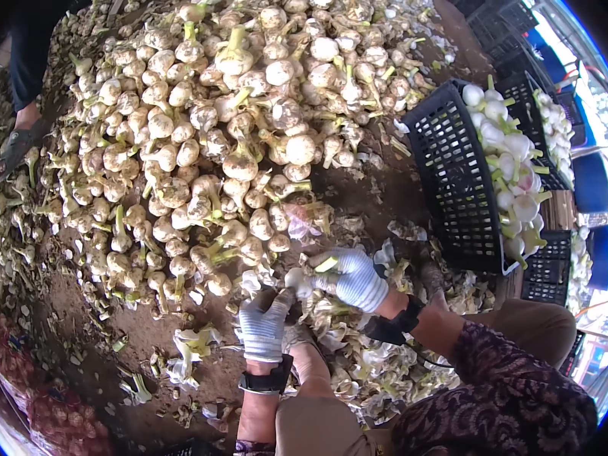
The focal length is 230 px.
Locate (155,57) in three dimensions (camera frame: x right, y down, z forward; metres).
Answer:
(-0.274, -0.331, 0.287)

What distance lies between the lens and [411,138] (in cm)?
56.9

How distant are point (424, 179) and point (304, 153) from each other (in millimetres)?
360

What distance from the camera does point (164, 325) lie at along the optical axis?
429 millimetres

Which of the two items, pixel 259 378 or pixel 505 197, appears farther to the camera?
pixel 505 197

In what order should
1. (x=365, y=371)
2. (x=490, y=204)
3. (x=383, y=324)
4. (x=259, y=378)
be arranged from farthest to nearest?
(x=365, y=371) > (x=490, y=204) > (x=383, y=324) > (x=259, y=378)

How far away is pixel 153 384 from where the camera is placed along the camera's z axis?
40.7 centimetres

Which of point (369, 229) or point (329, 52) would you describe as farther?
point (369, 229)

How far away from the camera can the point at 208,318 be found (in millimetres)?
453

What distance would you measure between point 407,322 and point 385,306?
4.4 centimetres

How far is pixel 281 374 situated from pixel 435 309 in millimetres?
247

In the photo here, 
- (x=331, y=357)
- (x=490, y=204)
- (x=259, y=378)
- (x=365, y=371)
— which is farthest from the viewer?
(x=331, y=357)

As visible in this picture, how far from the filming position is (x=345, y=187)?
533 millimetres

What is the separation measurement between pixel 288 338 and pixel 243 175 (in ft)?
1.116

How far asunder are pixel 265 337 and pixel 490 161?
20.96 inches

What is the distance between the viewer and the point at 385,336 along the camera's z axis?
13.15 inches

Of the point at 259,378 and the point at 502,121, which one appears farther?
the point at 502,121

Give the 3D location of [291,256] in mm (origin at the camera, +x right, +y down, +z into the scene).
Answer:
(-26, 61, 506)

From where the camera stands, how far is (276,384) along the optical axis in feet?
0.918

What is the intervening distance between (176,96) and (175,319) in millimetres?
465

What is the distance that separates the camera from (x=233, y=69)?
33.3cm

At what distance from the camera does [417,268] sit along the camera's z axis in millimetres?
551

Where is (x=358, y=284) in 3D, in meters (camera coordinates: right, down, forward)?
(0.075, 0.076, 0.307)
